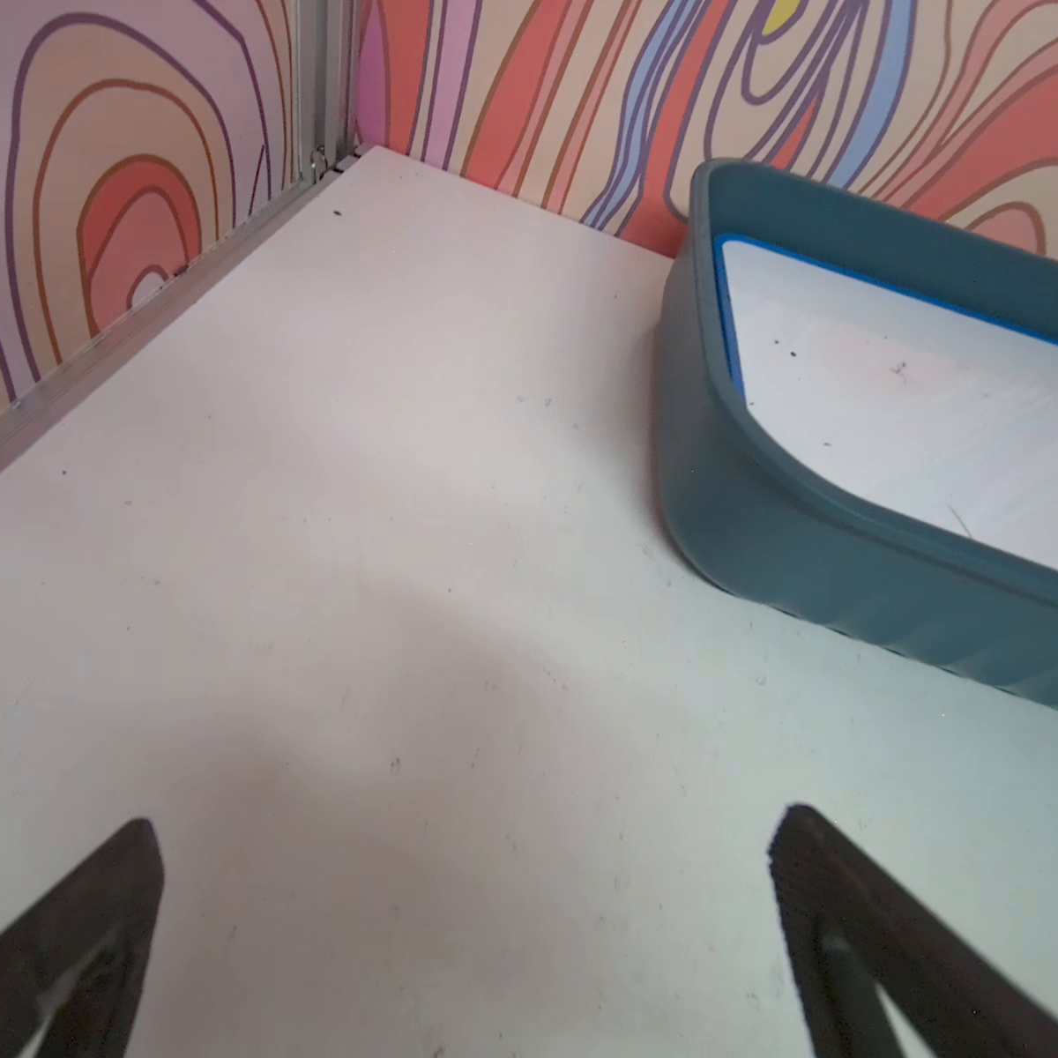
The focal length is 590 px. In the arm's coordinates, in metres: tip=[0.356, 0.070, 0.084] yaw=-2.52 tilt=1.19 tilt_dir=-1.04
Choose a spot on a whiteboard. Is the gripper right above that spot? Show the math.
Whiteboard: at (972, 439)
Spot straight below the gripper: (382, 931)
Error right in the image ≈ 0.245 m
Error up in the image ≈ 0.174 m
Image right, in the arm's axes = (cos(yaw), sin(yaw)) = (cos(-2.52), sin(-2.52)) = (-0.813, -0.582)
Image up, in the arm's axes = (-sin(yaw), cos(yaw)) = (0.582, -0.813)
Move = error right * image right + error up * image up = 0.245 * (-0.813, -0.582) + 0.174 * (0.582, -0.813) = (-0.098, -0.284) m
New position = tip + move = (0.356, 0.070) + (-0.098, -0.284) = (0.258, -0.214) m
Distance to move = sqrt((-0.098)^2 + (-0.284)^2) = 0.300 m
Lined up (within 0.02 m)? 0.300 >= 0.02, so no
